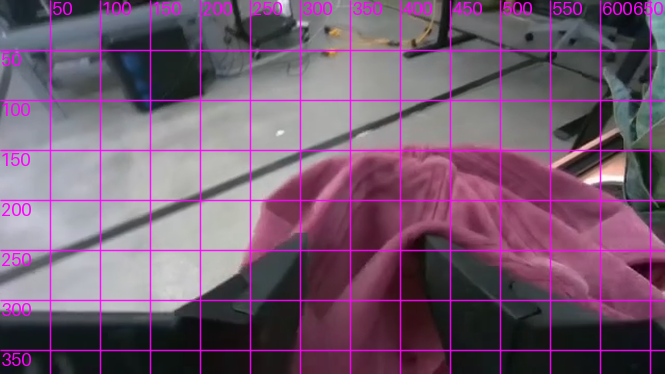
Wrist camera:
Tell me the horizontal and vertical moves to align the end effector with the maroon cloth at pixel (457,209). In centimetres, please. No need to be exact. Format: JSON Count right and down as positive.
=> {"right_cm": 3, "down_cm": -1}
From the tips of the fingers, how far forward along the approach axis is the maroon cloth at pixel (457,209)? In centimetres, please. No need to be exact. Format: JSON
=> {"answer_cm": 1}
